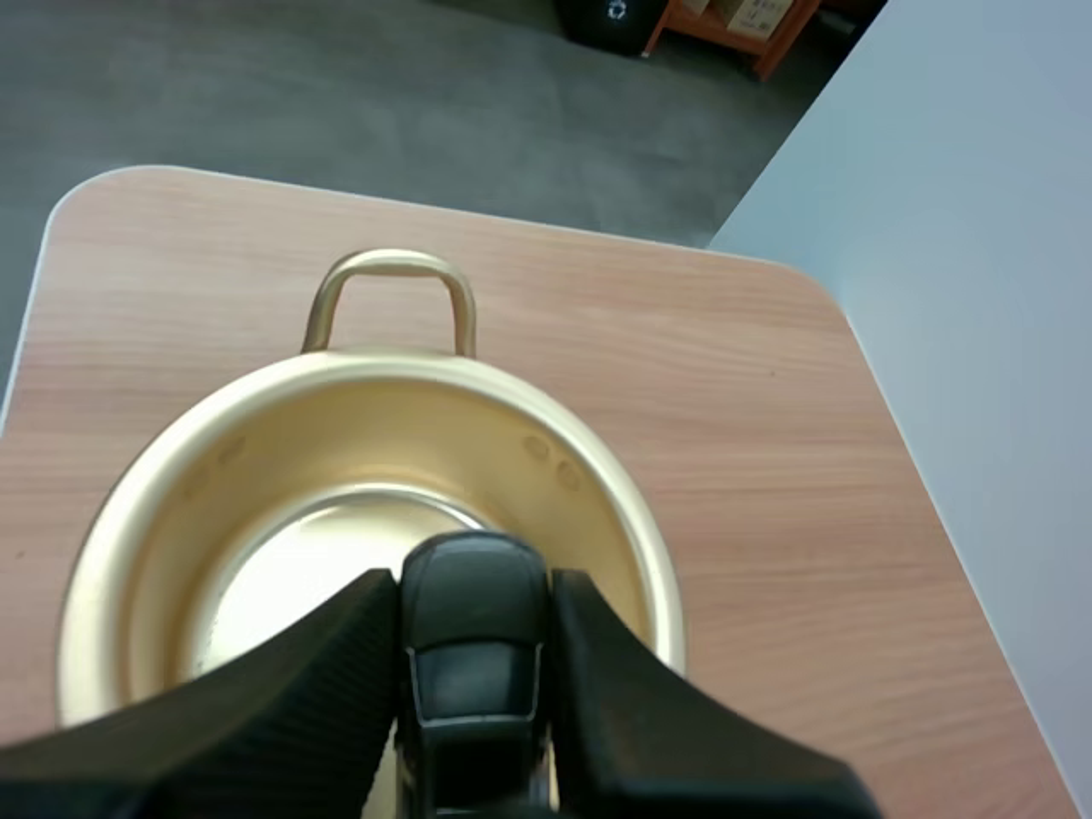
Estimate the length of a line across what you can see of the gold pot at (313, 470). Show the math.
Actual span: about 15.1 cm
Edges: (109, 497), (612, 453)
Apparent span = sqrt((612 - 109)^2 + (497 - 453)^2) = 505 px
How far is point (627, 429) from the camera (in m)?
0.336
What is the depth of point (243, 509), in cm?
22.7
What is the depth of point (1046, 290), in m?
0.334
